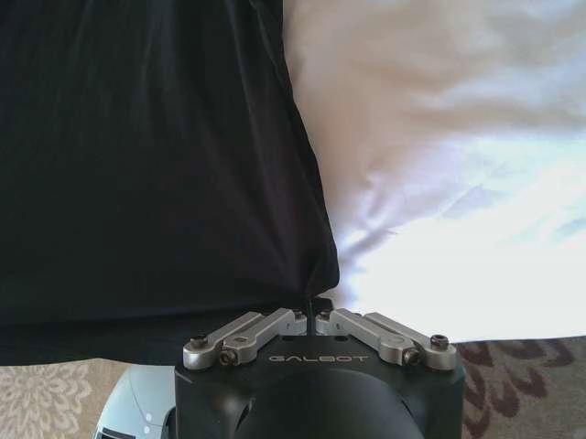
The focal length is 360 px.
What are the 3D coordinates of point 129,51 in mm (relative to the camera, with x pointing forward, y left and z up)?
(303, 136, 147)

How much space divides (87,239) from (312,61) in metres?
0.231

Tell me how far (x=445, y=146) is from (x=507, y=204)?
52mm

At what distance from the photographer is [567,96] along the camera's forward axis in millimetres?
190

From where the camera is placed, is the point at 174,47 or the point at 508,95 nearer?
the point at 508,95

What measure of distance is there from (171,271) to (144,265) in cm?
2.5

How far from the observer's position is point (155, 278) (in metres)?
0.282

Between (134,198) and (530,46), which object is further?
(134,198)

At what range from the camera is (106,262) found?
293mm

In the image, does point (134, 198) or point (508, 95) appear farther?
point (134, 198)

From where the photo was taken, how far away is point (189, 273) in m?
0.275

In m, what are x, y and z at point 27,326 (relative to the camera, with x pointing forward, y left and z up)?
(0.309, 0.227, -0.090)

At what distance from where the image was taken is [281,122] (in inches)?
9.92

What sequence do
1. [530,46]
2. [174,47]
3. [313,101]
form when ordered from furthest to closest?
[174,47] → [313,101] → [530,46]

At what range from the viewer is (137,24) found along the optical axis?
302 mm

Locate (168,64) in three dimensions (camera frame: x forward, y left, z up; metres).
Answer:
(0.288, 0.097, 0.129)

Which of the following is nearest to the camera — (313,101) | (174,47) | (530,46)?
(530,46)

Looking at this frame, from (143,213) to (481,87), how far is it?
0.832ft

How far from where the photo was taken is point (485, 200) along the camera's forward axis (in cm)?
21.8

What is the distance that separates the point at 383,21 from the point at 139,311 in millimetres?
276

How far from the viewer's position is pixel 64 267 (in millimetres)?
303

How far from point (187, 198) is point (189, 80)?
9.5 cm

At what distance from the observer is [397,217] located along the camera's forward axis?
232 millimetres
